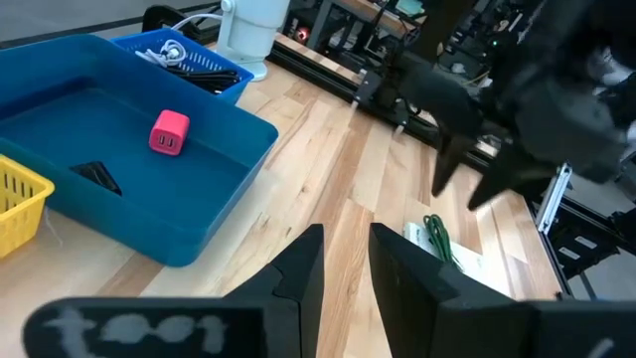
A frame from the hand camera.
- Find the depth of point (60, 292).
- 232 mm from the camera.
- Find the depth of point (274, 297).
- 60 mm from the camera.
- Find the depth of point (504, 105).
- 252 mm from the camera.
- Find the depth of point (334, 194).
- 443 mm from the camera.
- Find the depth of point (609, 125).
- 205 mm from the camera.
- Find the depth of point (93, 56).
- 375 mm from the camera.
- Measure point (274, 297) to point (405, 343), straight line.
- 35 mm
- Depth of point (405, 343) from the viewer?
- Maybe 73 mm.
